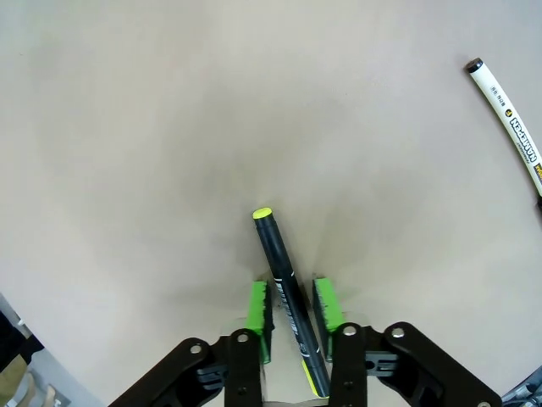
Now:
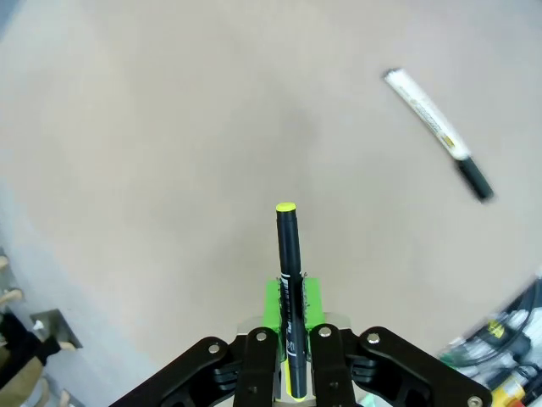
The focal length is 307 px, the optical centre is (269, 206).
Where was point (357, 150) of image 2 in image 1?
[425, 180]
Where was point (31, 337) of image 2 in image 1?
[16, 332]
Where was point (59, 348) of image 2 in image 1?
[42, 347]
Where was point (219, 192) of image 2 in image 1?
[206, 236]
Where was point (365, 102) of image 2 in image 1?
[442, 106]
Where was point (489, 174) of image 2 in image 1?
out of view
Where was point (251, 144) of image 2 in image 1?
[259, 163]
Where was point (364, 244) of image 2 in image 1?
[413, 309]
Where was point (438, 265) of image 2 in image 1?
[493, 326]
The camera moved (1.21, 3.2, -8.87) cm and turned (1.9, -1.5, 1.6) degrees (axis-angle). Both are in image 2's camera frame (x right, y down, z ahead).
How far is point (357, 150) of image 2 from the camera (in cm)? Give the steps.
Match in image 1: (425, 180)
Lens distortion: too large to triangulate
Depth ≈ 22.3 cm
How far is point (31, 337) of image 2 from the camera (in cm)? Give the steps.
Match in image 1: (16, 332)
Lens distortion: too large to triangulate
Depth ≈ 139.7 cm
